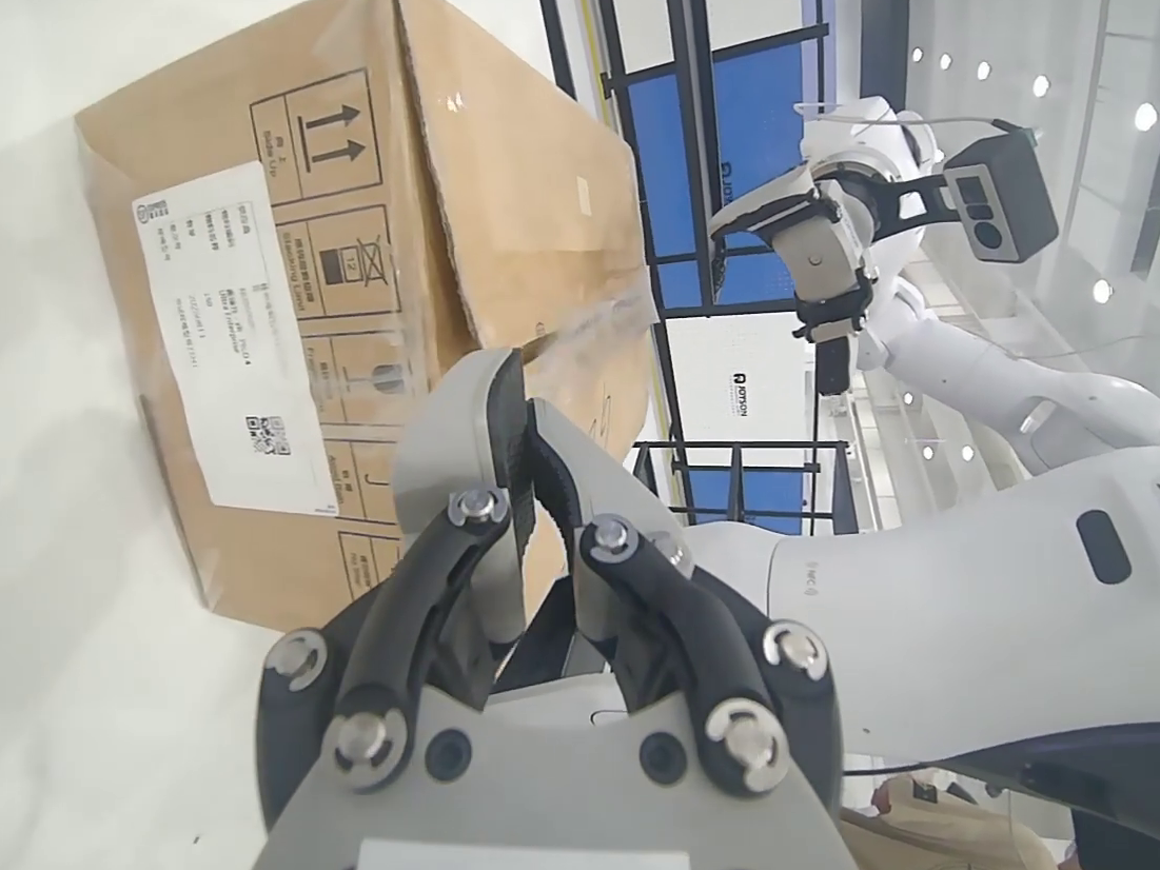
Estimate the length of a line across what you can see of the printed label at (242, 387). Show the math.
True size ≈ 12.8 cm
Endpoints: (195, 180), (270, 511)
Size in pixels = √((270 - 195)² + (511 - 180)²) = 339 px
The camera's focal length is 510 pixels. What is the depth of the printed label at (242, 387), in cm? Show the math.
Distance from the camera = focal length · true size / size in pixels = 510 · 12.8 / 339 = 19.3 cm
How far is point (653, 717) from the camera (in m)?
0.061
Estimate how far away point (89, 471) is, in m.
0.195
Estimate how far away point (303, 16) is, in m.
0.144
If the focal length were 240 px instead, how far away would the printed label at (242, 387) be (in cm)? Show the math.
Distance from the camera = focal length · true size / size in pixels = 240 · 12.8 / 339 = 9.1 cm
